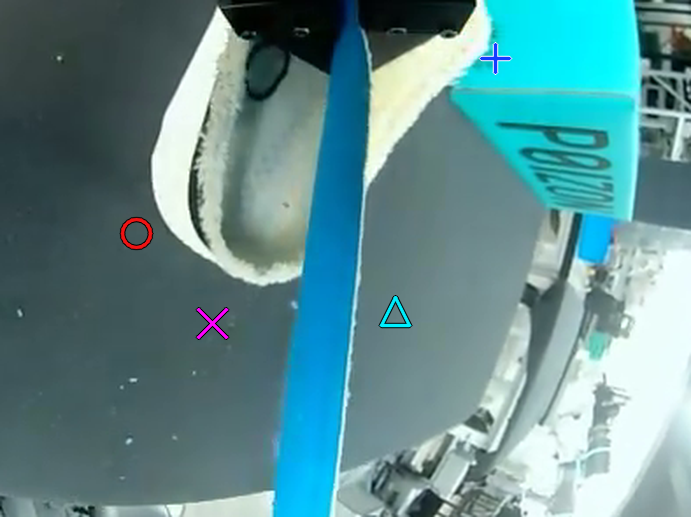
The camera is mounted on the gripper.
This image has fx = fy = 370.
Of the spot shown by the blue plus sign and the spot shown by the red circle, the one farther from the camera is the spot shown by the blue plus sign.
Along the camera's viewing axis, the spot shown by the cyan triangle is 11.8 inches out.
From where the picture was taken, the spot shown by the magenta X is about 7.2 inches away.
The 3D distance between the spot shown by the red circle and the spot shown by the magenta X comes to 2.5 inches.
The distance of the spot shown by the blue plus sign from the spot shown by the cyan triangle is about 8.7 inches.
